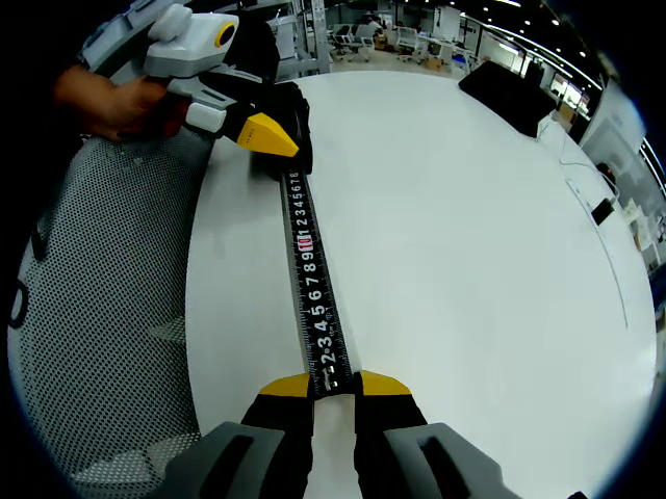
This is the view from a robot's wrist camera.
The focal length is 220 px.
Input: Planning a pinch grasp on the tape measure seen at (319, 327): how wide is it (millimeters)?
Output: 23
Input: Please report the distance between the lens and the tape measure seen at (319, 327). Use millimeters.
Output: 119
